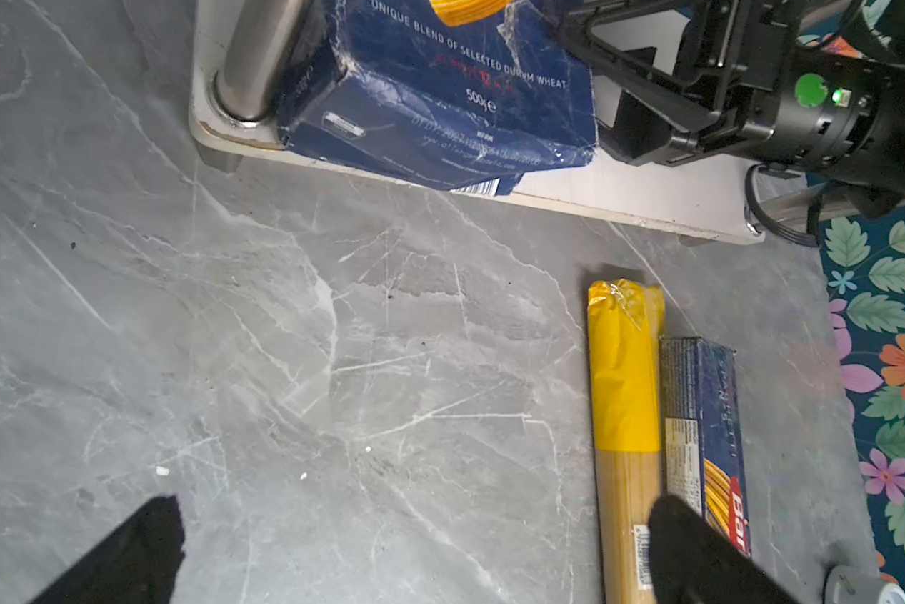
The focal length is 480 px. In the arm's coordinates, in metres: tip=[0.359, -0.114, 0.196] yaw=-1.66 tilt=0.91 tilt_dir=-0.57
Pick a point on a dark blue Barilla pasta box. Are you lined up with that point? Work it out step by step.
Dark blue Barilla pasta box: at (434, 89)
Going straight down, the gripper lands at: (227, 458)
Offset right in the image ≈ 0.034 m
Offset up in the image ≈ 0.132 m
Image right, in the arm's axes = (cos(yaw), sin(yaw)) = (cos(-1.66), sin(-1.66)) = (-0.089, -0.996)
Image up, in the arm's axes = (-sin(yaw), cos(yaw)) = (0.996, -0.089)
Move = offset right × image right + offset up × image up = 0.034 × (-0.089, -0.996) + 0.132 × (0.996, -0.089) = (0.128, -0.046) m
New position = tip + move = (0.359, -0.114) + (0.128, -0.046) = (0.487, -0.160) m
Length of the move = √(0.128² + (-0.046)²) = 0.136 m
Lined up (within 0.02 m)? 0.136 ≥ 0.02, so no
